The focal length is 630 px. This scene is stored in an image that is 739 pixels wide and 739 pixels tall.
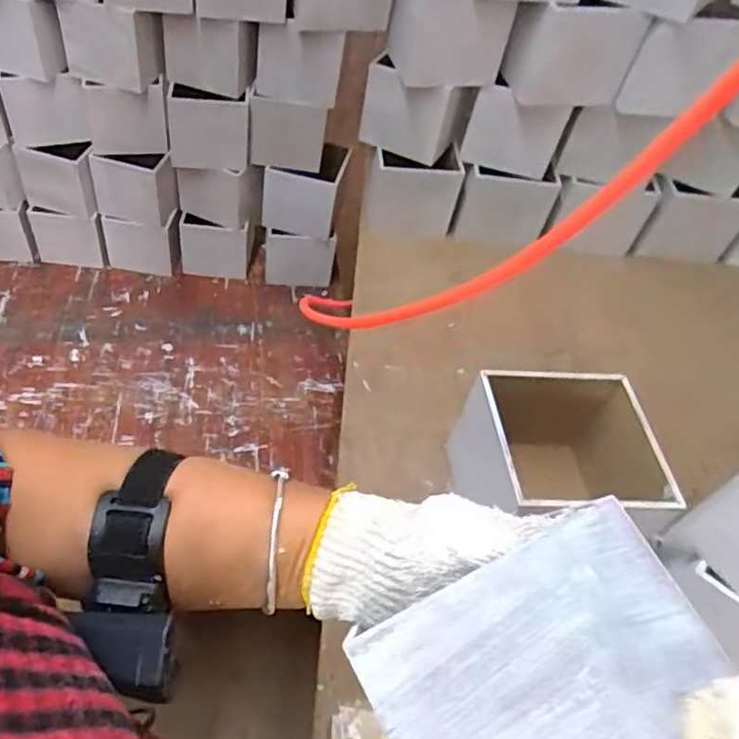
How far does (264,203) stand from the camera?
98.2 cm

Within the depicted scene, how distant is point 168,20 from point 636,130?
606 millimetres

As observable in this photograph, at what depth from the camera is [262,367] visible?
981 mm

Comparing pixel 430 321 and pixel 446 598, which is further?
pixel 430 321

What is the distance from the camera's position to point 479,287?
0.385 metres

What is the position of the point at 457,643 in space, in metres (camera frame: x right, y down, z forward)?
(0.028, 0.096, 0.234)

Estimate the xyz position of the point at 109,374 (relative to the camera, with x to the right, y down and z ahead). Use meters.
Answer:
(-0.400, 0.007, 0.909)

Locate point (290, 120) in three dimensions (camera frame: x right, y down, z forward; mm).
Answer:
(-120, -360, 886)

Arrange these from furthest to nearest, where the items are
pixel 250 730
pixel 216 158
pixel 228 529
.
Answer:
pixel 250 730
pixel 216 158
pixel 228 529

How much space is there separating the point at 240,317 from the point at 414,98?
42.8 centimetres

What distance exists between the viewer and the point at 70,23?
75.5cm

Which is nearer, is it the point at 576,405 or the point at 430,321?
the point at 576,405

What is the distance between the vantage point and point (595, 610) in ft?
0.774

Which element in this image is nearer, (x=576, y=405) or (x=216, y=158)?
(x=576, y=405)

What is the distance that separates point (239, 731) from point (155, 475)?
102.1 cm

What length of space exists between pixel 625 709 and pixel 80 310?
3.159ft

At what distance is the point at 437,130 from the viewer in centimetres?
83.0

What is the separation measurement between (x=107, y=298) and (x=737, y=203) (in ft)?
3.049

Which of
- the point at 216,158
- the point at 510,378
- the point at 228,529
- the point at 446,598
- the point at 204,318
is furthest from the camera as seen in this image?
the point at 204,318

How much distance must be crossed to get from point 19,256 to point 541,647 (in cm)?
106.5

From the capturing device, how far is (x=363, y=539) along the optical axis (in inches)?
11.17

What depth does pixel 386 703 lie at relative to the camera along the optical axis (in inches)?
8.98

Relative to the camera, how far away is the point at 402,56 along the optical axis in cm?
77.8
